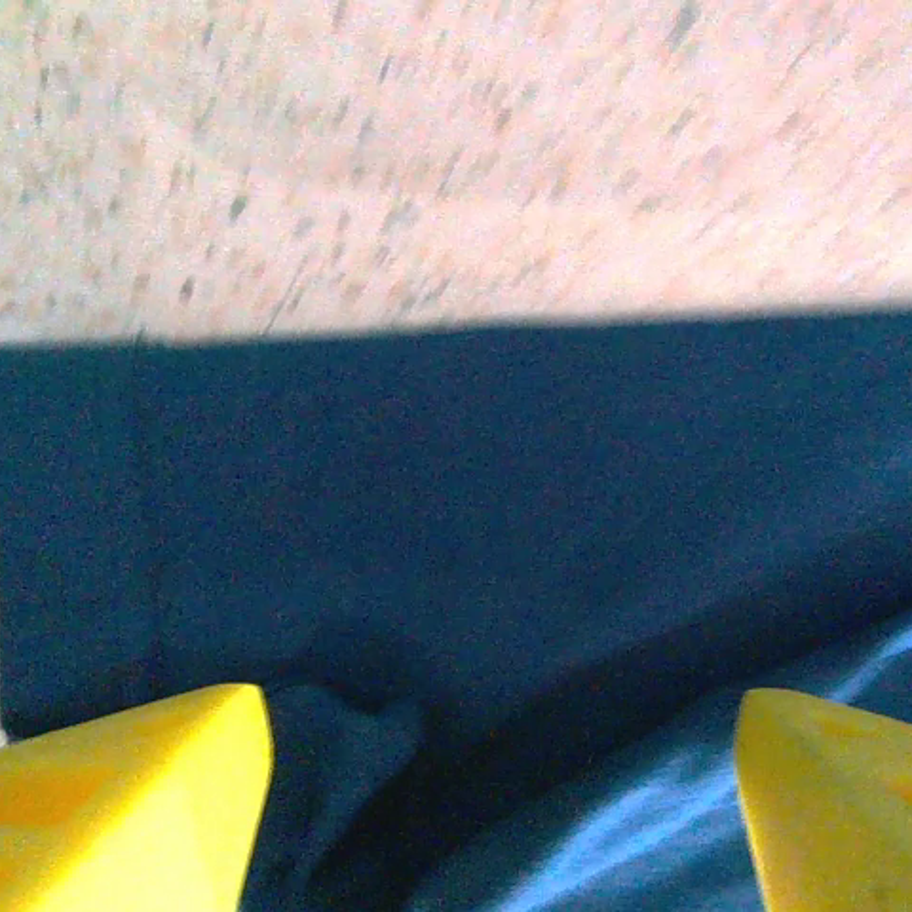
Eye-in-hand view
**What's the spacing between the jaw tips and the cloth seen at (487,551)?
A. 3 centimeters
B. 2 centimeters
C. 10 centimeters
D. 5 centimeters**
D

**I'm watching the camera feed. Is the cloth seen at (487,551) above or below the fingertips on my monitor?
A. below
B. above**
B

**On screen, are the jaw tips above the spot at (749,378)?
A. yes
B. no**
B

